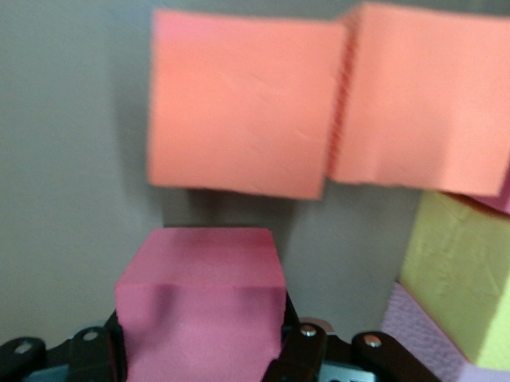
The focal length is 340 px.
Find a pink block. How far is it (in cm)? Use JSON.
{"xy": [200, 291], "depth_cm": 11.3}
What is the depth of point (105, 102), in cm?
17.2
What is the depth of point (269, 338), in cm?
11.6
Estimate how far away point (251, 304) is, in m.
0.114
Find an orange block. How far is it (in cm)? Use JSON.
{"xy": [243, 92], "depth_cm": 10.4}
